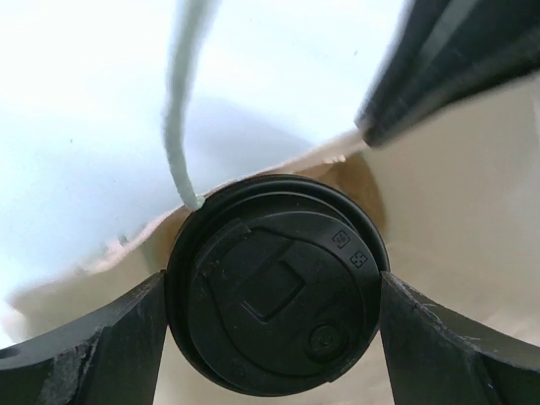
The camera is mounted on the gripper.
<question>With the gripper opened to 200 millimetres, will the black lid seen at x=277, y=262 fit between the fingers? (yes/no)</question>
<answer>Yes</answer>
